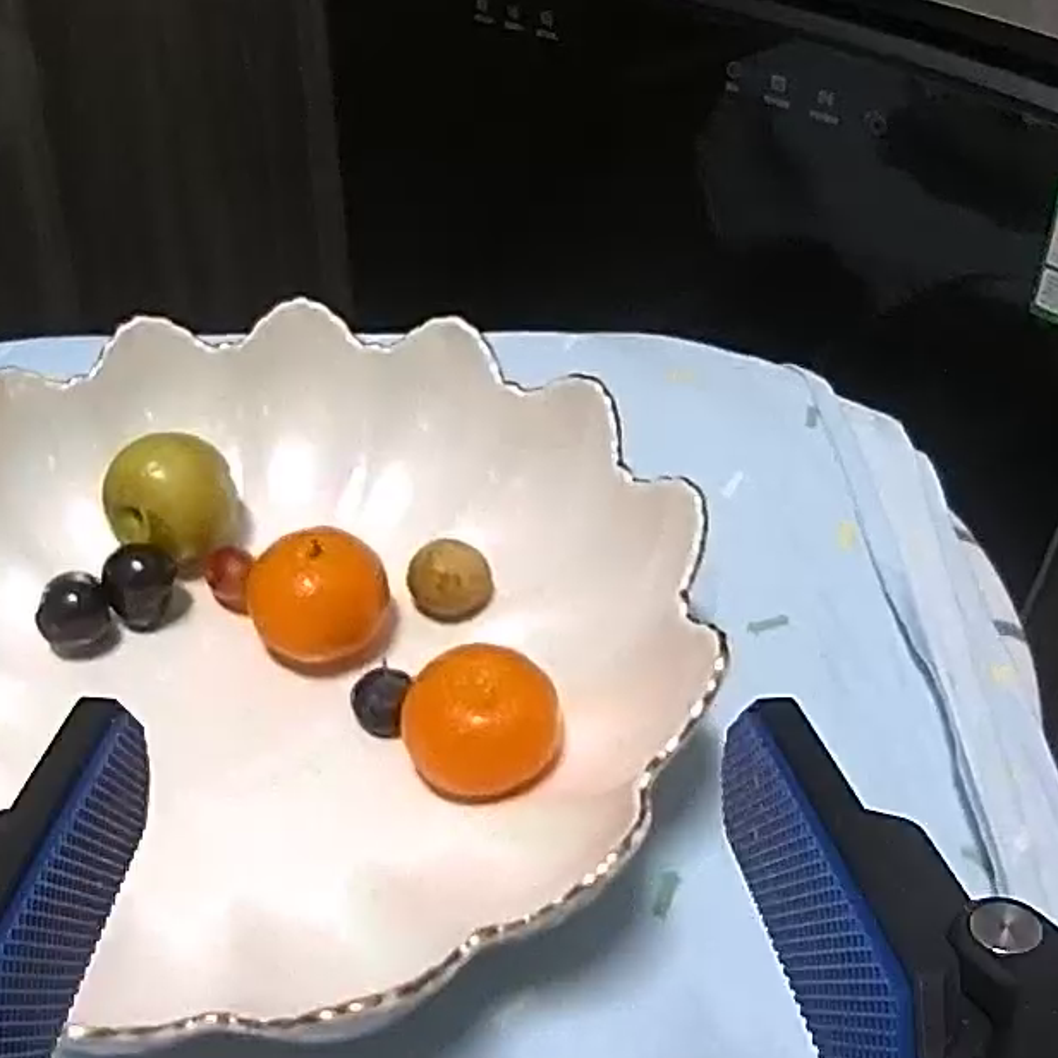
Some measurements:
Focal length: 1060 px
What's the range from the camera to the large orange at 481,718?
~10.9 in.

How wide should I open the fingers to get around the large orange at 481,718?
~1.7 in.

